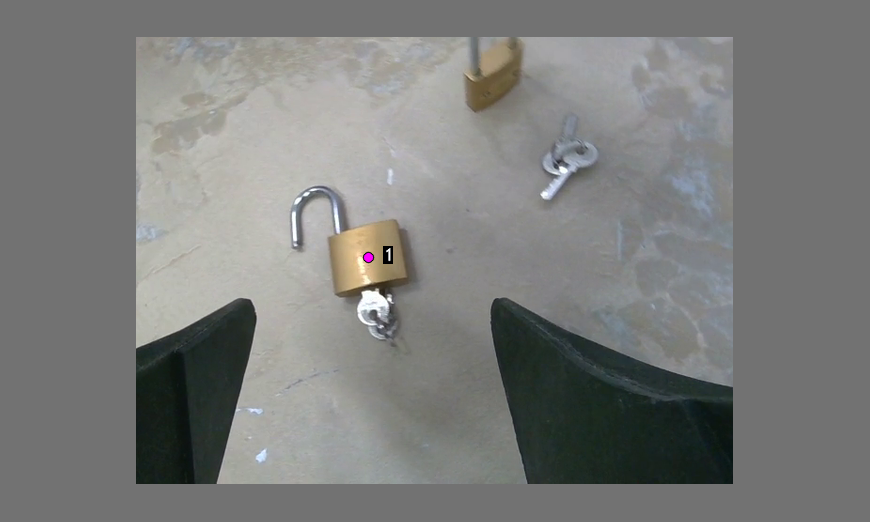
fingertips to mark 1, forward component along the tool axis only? 4.4 cm
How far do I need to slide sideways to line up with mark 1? left: 0.2 cm
